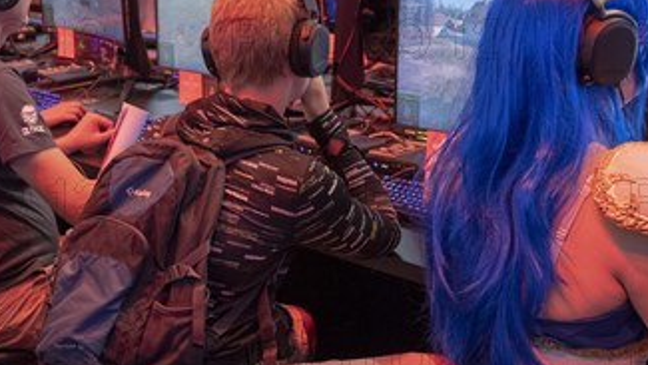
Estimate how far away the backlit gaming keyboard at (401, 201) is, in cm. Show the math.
Edges: (403, 179), (404, 224)
Real span: about 8.6 cm
Span in pixels = sqrt((404 - 403)^2 + (224 - 179)^2) = 45 px
Focal length: about 1290 px
Distance from the camera = focal length * real span / span in pixels = 1290 * 8.6 / 45 = 246.5 cm
